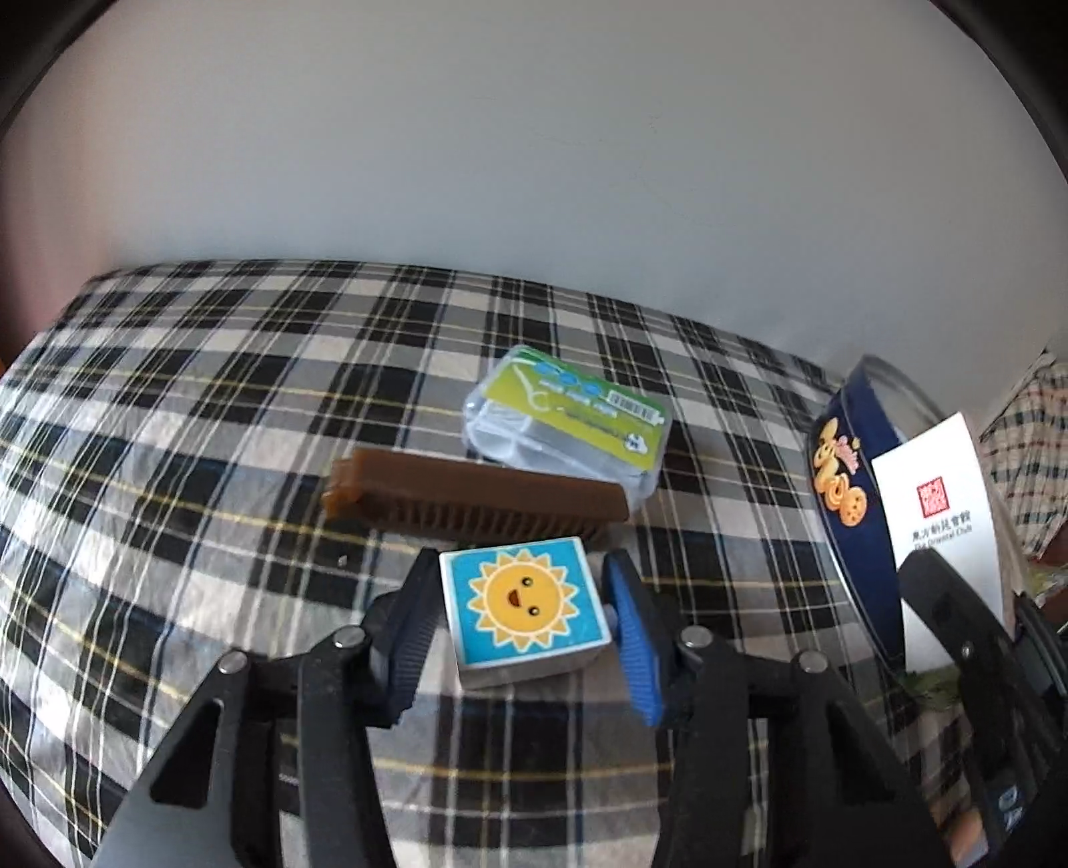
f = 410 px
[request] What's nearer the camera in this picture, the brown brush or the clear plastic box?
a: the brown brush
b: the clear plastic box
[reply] a: the brown brush
